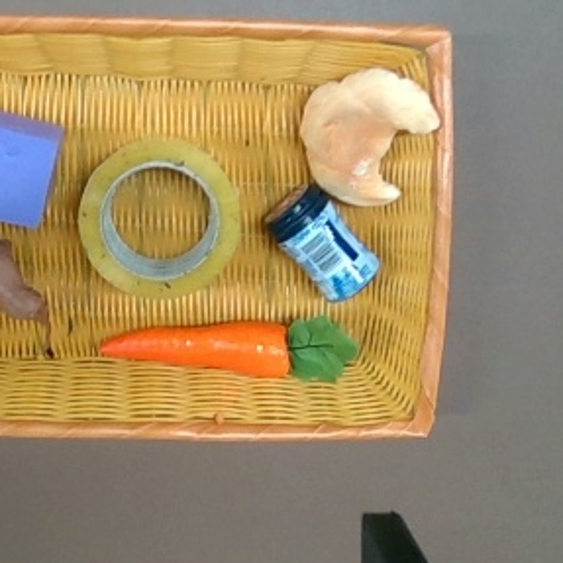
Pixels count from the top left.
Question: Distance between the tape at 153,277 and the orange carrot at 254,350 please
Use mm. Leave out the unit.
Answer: 94

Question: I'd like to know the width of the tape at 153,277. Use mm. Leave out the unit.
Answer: 109

